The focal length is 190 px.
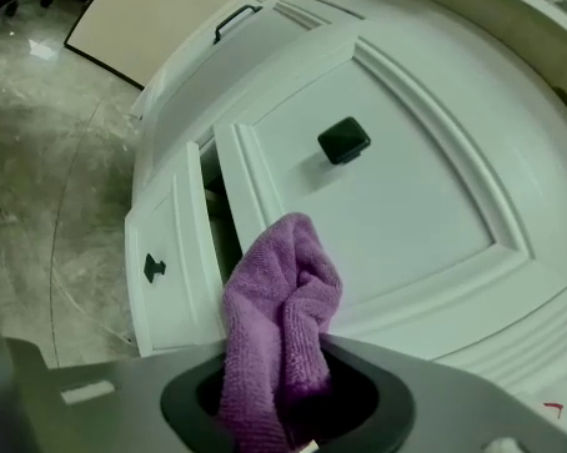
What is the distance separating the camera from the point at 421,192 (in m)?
0.104

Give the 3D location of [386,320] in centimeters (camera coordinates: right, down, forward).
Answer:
(6.8, 6.2, 10.5)

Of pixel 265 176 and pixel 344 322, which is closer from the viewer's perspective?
pixel 344 322

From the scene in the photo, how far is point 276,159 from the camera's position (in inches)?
6.56

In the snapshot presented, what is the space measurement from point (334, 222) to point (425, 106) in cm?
11.1

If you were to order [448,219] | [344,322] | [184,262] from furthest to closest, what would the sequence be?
[184,262] → [344,322] → [448,219]

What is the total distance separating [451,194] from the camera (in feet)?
0.306

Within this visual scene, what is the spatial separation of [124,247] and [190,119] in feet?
1.274

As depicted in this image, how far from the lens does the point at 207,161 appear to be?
0.799 ft

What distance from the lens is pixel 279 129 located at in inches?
6.72

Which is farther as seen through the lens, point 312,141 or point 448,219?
point 312,141

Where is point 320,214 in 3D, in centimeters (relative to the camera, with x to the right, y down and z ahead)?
(2.7, -0.9, 13.8)

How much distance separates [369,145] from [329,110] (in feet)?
0.194

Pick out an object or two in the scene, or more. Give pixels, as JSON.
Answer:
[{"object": "purple cloth", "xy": [276, 313]}]

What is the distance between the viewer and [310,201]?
14.4 centimetres

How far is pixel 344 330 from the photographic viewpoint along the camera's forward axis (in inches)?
4.62

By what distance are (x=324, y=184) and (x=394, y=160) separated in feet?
0.175

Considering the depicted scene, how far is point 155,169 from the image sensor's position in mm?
311
